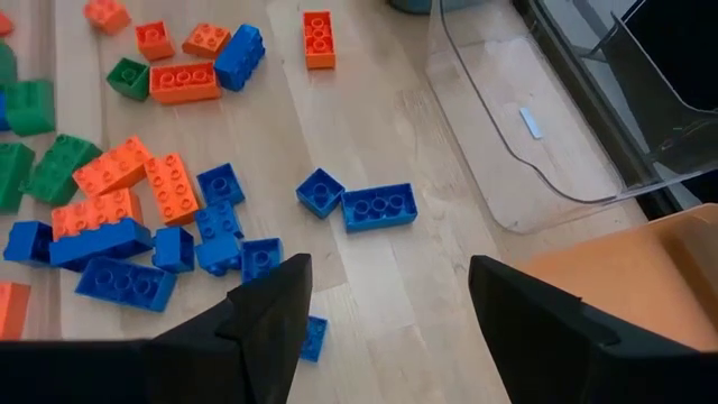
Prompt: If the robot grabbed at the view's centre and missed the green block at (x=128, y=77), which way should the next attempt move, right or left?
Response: left

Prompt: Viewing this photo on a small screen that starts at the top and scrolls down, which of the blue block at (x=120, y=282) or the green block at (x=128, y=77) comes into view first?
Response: the green block

